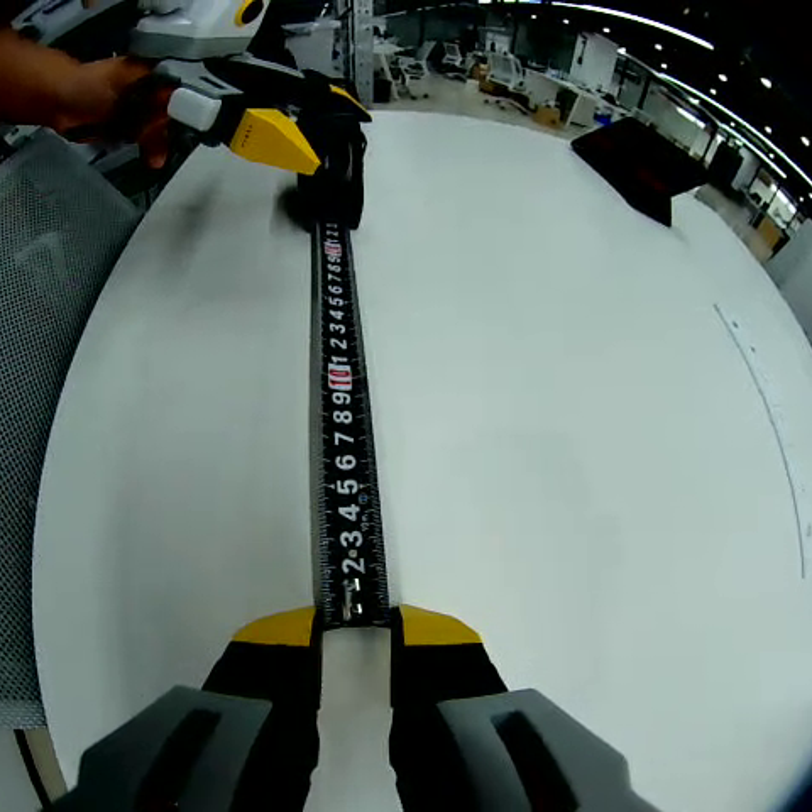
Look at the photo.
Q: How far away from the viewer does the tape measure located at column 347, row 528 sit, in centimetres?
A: Estimated at 12.2cm.
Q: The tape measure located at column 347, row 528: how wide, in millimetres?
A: Maybe 23mm.
